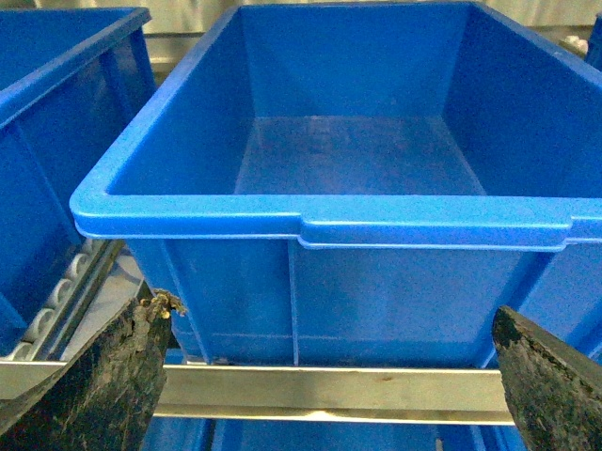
Q: Say whether the blue box near 348,178 is less than 88 cm from the pincer tips.
A) Yes
B) No
A: A
